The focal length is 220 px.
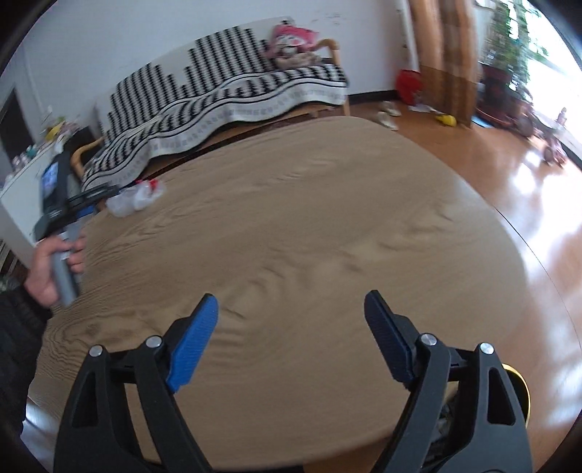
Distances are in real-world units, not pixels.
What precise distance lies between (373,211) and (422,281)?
97 millimetres

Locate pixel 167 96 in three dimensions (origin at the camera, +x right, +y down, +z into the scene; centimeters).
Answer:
(-84.3, -96.2, 110.7)

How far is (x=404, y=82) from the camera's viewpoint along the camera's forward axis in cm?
150.0

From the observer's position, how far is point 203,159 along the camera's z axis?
43.4cm

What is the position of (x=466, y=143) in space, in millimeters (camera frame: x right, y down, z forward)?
(1154, -629, 1047)

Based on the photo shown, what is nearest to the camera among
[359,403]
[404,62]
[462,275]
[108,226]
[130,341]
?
[359,403]

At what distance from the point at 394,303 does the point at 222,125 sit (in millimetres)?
1051

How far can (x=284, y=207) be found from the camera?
0.888 ft

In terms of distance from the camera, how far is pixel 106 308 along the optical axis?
22.2 cm

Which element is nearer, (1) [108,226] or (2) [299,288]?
(2) [299,288]

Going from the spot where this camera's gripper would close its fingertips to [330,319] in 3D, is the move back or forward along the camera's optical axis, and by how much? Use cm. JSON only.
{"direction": "forward", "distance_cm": 4.0}

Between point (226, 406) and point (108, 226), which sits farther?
point (108, 226)

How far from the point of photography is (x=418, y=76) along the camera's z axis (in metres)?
1.40

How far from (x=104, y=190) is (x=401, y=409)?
17.35 inches

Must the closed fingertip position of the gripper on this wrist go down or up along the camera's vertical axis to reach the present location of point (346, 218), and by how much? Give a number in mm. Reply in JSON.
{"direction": "up", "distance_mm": 58}

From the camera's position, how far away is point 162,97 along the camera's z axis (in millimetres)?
1101

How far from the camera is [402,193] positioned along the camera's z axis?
246mm

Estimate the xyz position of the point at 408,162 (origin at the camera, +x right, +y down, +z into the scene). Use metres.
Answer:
(0.171, -0.113, 0.285)

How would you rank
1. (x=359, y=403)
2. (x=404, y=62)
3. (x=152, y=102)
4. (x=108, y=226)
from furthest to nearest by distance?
1. (x=404, y=62)
2. (x=152, y=102)
3. (x=108, y=226)
4. (x=359, y=403)

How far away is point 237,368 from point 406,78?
2333 millimetres

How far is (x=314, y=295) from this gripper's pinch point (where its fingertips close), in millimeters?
62

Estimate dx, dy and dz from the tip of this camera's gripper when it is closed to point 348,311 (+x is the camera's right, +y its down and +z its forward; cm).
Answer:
(4.4, 2.3, 4.1)

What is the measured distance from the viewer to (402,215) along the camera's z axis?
22.3 cm

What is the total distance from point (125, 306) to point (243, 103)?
3.203ft

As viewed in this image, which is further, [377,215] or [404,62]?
[404,62]

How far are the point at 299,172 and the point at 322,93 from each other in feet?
2.92

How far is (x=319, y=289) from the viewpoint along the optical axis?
7.47 inches
